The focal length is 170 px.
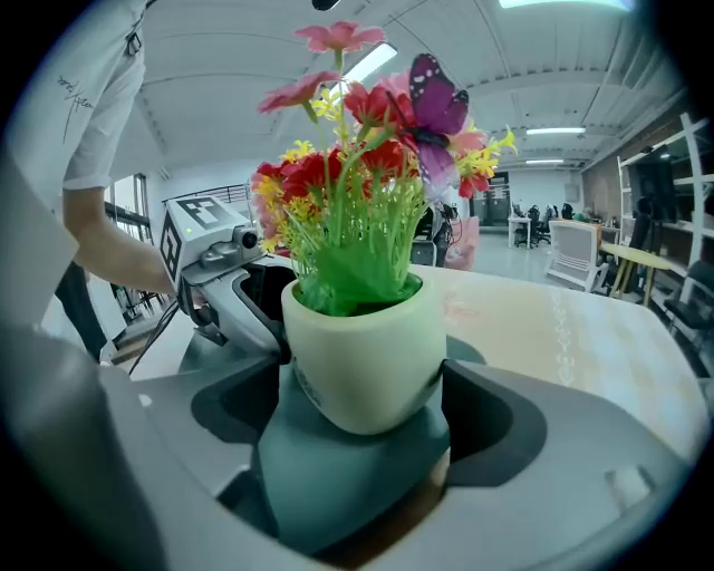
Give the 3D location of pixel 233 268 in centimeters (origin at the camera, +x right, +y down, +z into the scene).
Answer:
(-12.4, -1.1, 14.5)

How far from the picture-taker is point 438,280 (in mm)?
312

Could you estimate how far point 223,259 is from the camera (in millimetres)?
138

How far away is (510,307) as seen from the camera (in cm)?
18.1

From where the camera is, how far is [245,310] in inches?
4.49

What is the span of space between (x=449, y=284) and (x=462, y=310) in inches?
3.67

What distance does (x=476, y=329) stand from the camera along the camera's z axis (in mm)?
162

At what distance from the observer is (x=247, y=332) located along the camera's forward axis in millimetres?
103

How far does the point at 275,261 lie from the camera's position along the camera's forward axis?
188 mm

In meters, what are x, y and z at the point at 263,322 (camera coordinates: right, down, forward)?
(-0.069, 0.031, 0.112)

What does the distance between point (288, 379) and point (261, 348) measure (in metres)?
0.05

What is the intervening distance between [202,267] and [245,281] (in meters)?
0.05

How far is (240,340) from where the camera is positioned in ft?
0.34

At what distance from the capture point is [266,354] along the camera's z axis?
0.10 metres

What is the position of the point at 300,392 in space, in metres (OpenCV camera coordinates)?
(-0.046, 0.090, 0.117)
